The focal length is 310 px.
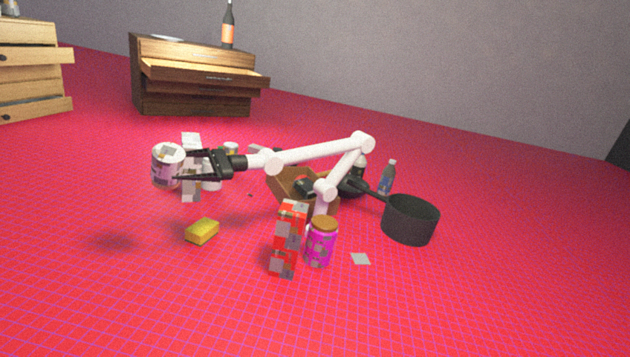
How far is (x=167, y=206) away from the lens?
1.05m

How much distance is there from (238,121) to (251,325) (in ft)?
5.41

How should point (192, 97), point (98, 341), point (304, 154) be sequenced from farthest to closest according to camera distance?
point (192, 97), point (304, 154), point (98, 341)

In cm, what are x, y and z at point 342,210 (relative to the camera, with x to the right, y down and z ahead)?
(11.1, 12.9, 125.6)

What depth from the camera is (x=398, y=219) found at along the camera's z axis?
42.82 inches

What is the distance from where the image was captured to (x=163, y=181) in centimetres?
66.5

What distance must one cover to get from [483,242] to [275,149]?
106.0 centimetres

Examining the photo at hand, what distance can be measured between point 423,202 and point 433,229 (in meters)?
0.15

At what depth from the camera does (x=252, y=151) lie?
1.63 meters

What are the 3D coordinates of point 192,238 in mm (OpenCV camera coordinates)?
(-357, 174, 893)

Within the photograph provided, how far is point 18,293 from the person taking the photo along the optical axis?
0.66m

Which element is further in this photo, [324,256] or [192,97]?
[192,97]

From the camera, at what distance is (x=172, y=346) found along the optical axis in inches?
24.18

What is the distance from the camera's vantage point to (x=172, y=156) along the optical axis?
0.64 m

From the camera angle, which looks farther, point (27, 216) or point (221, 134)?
point (221, 134)

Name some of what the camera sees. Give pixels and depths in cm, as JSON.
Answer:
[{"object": "tile", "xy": [360, 259], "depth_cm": 98.1}, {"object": "sponge", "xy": [201, 231], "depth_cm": 89.6}, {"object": "box", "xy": [287, 239], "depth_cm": 78.8}]

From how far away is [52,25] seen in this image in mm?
1533

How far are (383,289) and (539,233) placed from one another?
0.98 m
